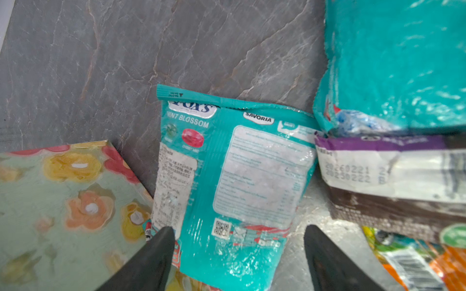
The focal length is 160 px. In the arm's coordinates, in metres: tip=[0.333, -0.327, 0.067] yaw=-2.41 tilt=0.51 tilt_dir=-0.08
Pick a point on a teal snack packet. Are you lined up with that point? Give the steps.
Teal snack packet: pixel (227, 176)
Spot straight below the gripper: (244, 220)
Error right in the picture ≈ -0.013 m
Error up in the picture ≈ 0.028 m
Picture right, in the arm's axes = (cos(yaw), sin(yaw)) = (cos(-2.41), sin(-2.41)) = (-0.744, -0.668)
Picture up, in the arm's axes = (-sin(yaw), cos(yaw)) = (0.668, -0.744)
Move = error right × picture right + error up × picture up = -0.013 × (-0.744, -0.668) + 0.028 × (0.668, -0.744) = (0.028, -0.012) m
Goal = tip + move = (0.333, -0.327) + (0.028, -0.012) = (0.361, -0.339) m
Distance to move = √(0.028² + (-0.012)²) = 0.030 m
Lined up (within 0.02 m)? 0.030 ≥ 0.02, so no
